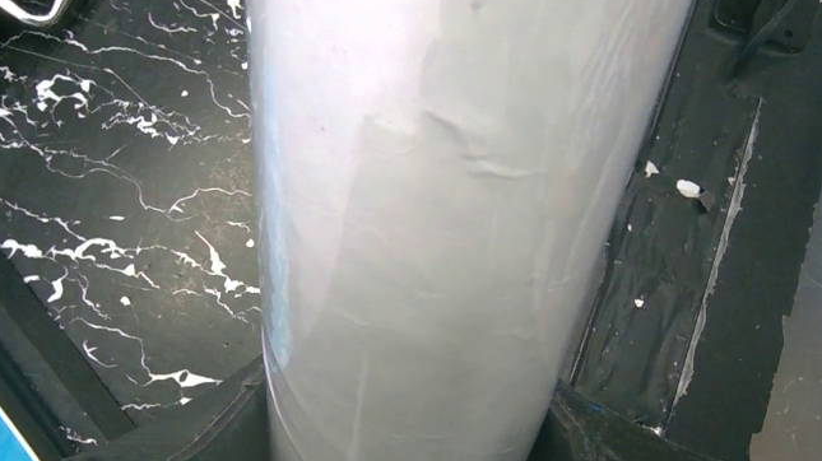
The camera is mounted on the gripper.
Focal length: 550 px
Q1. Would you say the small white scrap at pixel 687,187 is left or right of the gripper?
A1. Right.

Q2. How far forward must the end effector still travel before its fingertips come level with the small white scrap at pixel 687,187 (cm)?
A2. About 22.1 centimeters along the axis.

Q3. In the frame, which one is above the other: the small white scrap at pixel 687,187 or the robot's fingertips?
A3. The small white scrap at pixel 687,187 appears above the robot's fingertips in the frame.

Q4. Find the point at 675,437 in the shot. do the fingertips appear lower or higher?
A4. The fingertips are higher in the shot.

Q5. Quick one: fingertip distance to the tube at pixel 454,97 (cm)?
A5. I estimate 9.5 centimeters.

